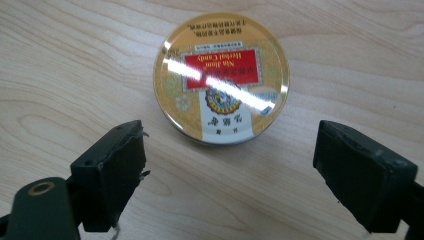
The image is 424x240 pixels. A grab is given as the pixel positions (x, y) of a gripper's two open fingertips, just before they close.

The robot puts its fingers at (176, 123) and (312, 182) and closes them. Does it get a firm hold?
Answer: No

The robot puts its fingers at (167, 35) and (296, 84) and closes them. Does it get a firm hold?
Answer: Yes

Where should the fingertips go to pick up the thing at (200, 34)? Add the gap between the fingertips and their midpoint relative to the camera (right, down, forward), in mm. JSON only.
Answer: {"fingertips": [[143, 77], [297, 90]], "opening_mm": 90, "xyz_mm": [5, -21, 127]}

